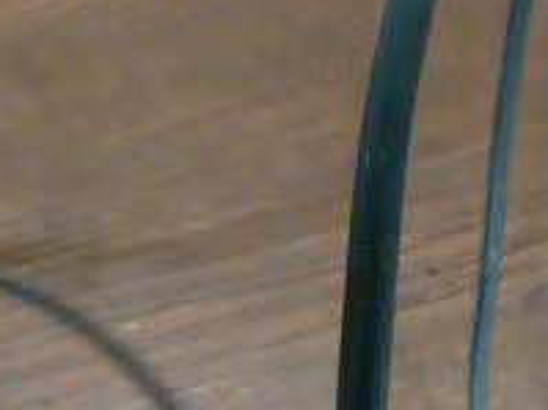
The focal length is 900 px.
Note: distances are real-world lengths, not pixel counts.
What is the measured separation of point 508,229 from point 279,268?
5.8 centimetres

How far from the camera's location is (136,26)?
0.23 metres

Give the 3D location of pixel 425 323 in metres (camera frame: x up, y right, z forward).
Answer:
(-0.030, 0.039, 0.224)

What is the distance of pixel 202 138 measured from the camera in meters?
0.23

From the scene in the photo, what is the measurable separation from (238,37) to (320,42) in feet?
0.07

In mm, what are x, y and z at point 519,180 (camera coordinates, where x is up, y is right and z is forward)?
(6, 60, 214)

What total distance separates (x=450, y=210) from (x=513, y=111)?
2.9 cm

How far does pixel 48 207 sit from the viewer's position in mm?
239

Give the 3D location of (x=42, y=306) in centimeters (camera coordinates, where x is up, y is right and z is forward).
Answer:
(-2.7, -6.0, 24.3)

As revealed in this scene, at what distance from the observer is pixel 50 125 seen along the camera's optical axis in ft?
0.77

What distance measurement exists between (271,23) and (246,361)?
86mm

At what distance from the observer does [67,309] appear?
0.794 feet

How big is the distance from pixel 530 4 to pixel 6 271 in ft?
0.49

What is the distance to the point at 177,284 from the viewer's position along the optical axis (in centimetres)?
23.5

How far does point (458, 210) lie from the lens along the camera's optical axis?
0.22 metres

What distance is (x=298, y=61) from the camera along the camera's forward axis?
0.723ft

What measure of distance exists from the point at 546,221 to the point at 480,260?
0.02m

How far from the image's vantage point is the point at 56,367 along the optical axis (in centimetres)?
24.5
